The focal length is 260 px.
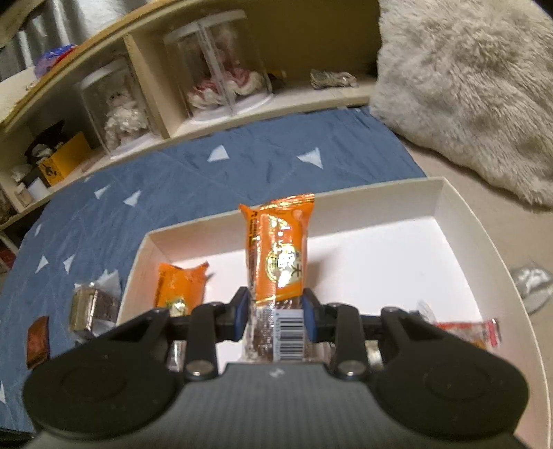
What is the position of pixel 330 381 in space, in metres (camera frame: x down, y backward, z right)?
(0.034, -0.052, 0.013)

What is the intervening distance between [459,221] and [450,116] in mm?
165

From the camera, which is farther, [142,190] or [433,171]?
[142,190]

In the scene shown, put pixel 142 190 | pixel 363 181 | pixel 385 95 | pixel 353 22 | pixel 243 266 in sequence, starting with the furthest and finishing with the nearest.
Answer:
pixel 353 22 → pixel 142 190 → pixel 385 95 → pixel 363 181 → pixel 243 266

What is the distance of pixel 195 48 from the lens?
1.374 feet

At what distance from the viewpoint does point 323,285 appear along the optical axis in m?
0.220

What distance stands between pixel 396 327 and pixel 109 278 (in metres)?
0.297

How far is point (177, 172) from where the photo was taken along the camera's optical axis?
1.274 feet

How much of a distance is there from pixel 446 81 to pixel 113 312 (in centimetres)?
49.5

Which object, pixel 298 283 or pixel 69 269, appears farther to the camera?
pixel 69 269

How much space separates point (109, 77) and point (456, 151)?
0.666m

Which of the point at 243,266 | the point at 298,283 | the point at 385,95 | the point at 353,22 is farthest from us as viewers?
the point at 353,22

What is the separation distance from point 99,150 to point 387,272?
0.822 meters

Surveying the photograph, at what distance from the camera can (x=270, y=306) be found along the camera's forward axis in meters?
0.126

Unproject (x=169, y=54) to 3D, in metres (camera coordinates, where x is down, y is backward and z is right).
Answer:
(-0.386, -0.413, -0.228)

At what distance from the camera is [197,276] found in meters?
0.237

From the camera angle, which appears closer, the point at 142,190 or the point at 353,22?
the point at 142,190

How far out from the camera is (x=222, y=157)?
38.7 centimetres

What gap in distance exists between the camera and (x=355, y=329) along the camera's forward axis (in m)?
0.075

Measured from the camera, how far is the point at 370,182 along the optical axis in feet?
0.930

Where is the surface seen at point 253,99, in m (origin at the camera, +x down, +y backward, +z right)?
(-0.278, -0.475, -0.046)

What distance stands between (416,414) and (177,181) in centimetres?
39.9

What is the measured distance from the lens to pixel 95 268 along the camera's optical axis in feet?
0.952
